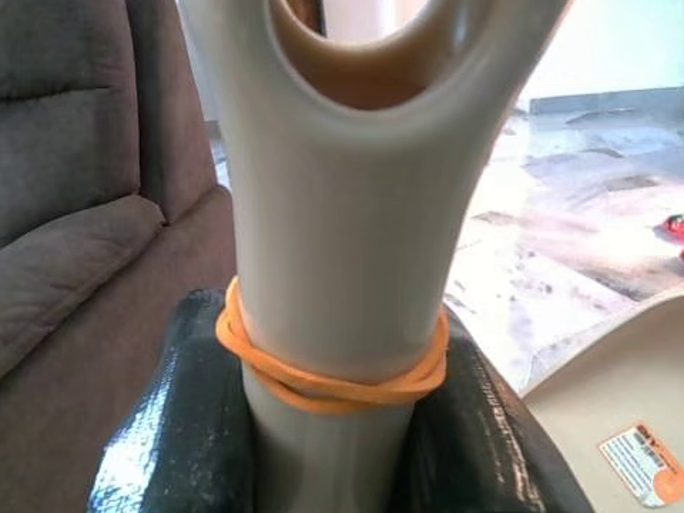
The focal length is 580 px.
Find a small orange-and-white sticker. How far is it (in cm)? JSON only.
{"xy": [640, 465], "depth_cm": 55.4}
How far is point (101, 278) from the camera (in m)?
0.85
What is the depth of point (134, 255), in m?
0.91
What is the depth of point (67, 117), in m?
0.90
